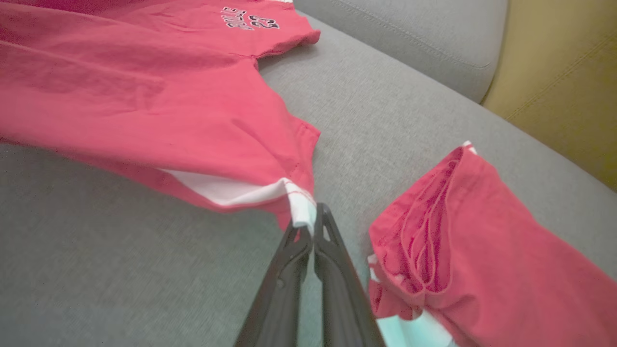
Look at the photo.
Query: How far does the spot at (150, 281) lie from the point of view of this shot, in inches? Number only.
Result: 6.0
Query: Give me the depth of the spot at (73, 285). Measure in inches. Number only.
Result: 5.8
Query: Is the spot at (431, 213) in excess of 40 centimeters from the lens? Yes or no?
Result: No
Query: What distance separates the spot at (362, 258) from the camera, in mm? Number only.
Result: 175
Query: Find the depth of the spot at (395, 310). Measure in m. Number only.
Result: 0.150
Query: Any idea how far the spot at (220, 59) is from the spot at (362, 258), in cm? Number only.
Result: 20.4
